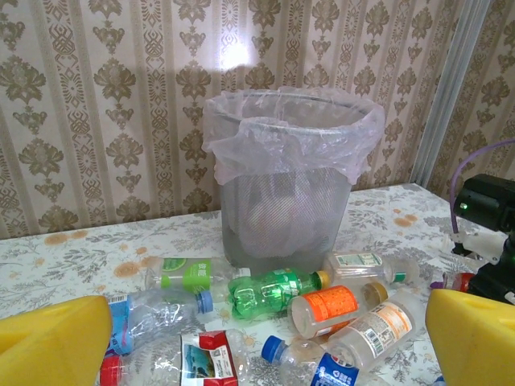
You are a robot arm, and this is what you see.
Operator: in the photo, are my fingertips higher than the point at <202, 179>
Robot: No.
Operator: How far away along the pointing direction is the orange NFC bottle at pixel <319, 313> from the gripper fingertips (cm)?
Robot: Roughly 23.6 cm.
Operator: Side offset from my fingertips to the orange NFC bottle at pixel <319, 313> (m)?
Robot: 0.076 m to the right.
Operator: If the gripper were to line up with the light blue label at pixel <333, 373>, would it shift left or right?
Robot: Right.
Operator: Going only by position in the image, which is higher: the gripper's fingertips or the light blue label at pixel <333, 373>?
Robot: The gripper's fingertips.
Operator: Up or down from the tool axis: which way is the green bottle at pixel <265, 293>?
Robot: Down.
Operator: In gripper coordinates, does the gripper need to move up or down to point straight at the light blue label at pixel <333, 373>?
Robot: Down.
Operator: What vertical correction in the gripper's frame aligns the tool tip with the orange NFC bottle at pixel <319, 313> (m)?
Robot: 0.254 m down.
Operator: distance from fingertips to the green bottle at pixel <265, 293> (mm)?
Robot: Roughly 379 mm.
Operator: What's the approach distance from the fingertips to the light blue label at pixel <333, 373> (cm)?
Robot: Roughly 15.2 cm.
